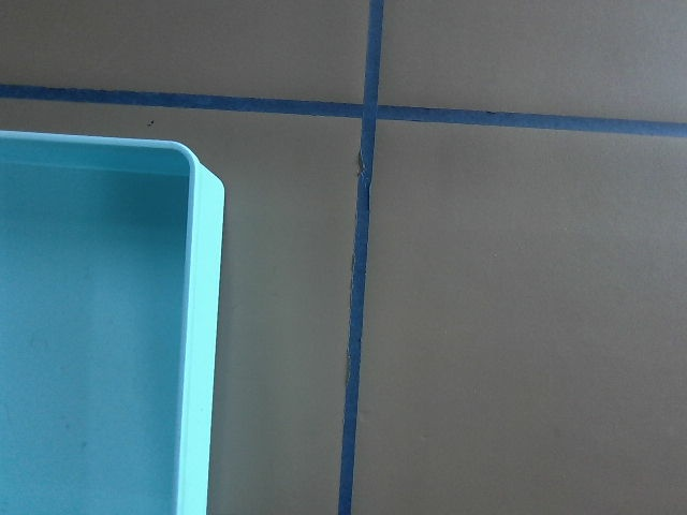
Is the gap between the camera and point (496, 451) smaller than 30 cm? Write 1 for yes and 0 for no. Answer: 0
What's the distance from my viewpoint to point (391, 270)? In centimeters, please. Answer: Roughly 37.5 cm from the viewpoint.
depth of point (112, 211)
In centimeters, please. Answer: Roughly 36.9 cm from the viewpoint.
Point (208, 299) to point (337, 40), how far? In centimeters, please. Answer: 21.0 cm or so.
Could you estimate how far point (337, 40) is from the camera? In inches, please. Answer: 14.3 in from the camera.
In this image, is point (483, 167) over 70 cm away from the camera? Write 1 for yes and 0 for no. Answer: 0
